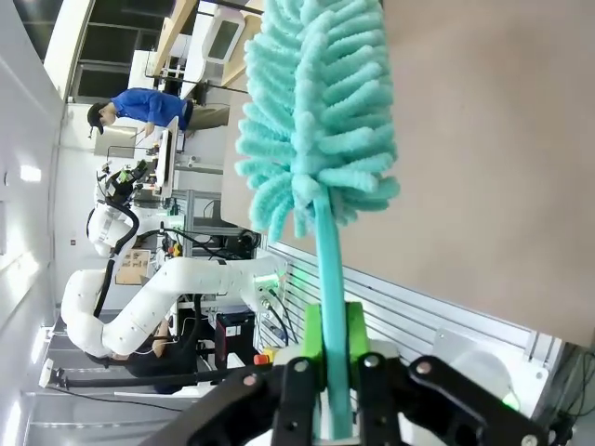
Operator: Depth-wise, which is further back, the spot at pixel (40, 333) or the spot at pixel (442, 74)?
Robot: the spot at pixel (40, 333)
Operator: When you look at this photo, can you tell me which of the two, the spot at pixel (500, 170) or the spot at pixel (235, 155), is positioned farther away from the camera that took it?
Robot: the spot at pixel (235, 155)
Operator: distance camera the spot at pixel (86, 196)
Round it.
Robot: 523 centimeters
